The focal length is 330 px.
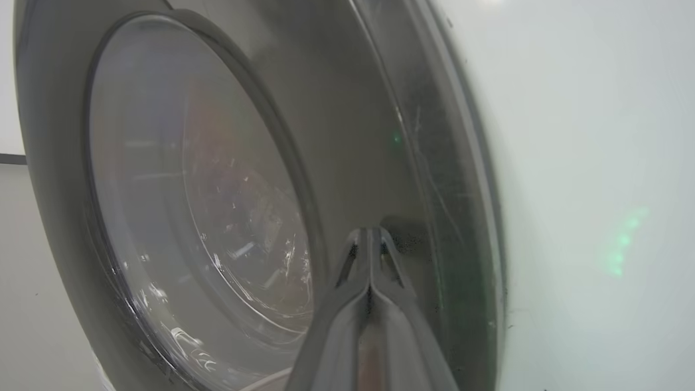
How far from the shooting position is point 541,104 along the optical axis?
10.1 cm

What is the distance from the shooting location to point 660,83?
0.084 meters

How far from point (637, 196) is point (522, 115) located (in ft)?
0.135

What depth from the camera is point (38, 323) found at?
0.697 m

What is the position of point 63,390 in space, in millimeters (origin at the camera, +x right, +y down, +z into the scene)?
(-510, 350, 585)

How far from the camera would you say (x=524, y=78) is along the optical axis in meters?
0.101

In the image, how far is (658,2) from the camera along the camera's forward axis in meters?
0.079

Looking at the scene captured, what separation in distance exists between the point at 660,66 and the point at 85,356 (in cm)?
90.4

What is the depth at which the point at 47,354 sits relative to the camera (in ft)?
2.103

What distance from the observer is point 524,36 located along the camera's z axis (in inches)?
3.89

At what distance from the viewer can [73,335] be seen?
2.261 ft

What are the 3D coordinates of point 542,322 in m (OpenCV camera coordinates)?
(0.074, 0.048, 0.123)

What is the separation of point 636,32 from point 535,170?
0.154 feet

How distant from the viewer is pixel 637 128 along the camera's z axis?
89 millimetres

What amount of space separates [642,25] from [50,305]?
1.054 meters

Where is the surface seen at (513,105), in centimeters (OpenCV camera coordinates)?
(5.5, -3.0, 10.6)
